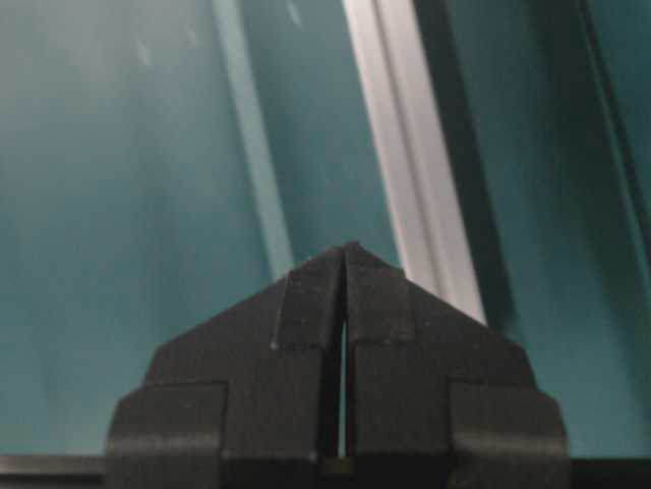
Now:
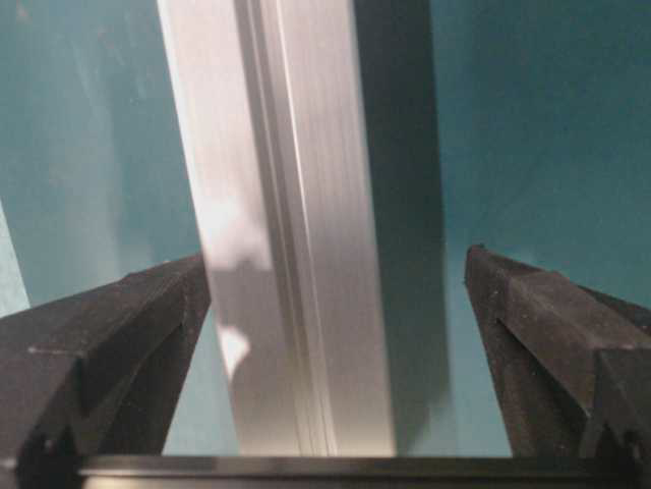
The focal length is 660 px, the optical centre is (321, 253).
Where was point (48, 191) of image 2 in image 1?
[301, 224]
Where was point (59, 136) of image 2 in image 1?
[306, 199]
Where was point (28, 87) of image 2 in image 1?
[293, 180]
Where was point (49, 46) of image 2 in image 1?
[302, 162]
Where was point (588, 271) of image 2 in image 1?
[563, 233]
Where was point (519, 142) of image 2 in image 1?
[513, 175]
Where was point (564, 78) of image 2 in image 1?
[527, 144]
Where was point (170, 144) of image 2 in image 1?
[354, 196]
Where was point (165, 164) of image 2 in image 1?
[352, 205]
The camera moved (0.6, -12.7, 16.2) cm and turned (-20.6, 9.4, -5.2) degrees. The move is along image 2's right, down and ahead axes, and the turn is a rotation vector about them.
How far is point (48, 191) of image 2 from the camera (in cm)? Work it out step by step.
Match in image 1: (301, 224)
Lens distortion: small
Corrected for the turn = (301, 224) rotated by (20.6, -9.4, 5.2) degrees = (198, -39)
Shift in y = -39 - 191 = -230 px
Pixels from centre = -39 - 253 = -292 px
Depth = (focal length * move down - pixels from centre * move ahead) / shift = (660 * (-12.7) - (-292) * 16.2) / (-230) = (-8382 - (-4730.4)) / (-230) = -3651.6 / (-230) = 15.9 cm
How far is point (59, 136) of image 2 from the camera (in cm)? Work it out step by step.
Match in image 1: (306, 199)
Lens distortion: small
Corrected for the turn = (306, 199) rotated by (20.6, -9.4, 5.2) degrees = (205, -69)
Shift in y = -69 - 136 = -205 px
Pixels from centre = -69 - 253 = -322 px
Depth = (focal length * move down - pixels from centre * move ahead) / shift = (660 * (-12.7) - (-322) * 16.2) / (-205) = (-8382 - (-5216.4)) / (-205) = -3165.6 / (-205) = 15.4 cm
